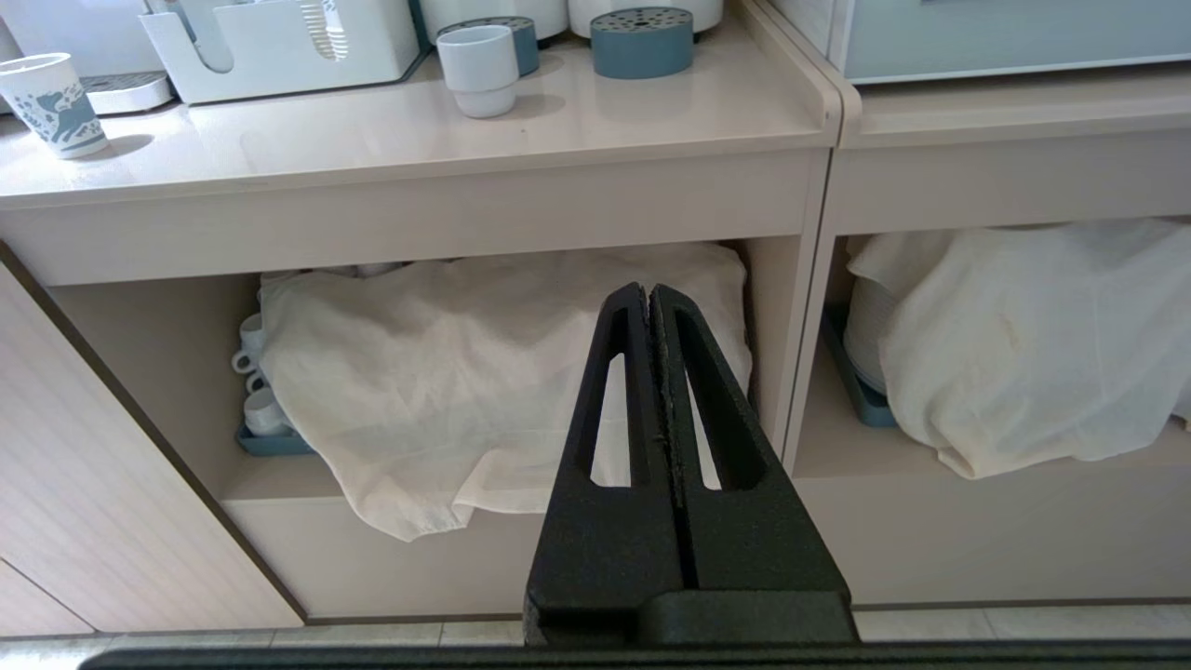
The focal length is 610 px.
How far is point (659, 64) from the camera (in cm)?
66.9
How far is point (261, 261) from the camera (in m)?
0.612
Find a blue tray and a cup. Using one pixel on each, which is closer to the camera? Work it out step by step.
Blue tray: pixel (870, 403), depth ≈ 88.2 cm
Cup: pixel (477, 49), depth ≈ 57.3 cm
Depths: 57.3 < 88.2
Answer: cup
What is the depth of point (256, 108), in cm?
71.8
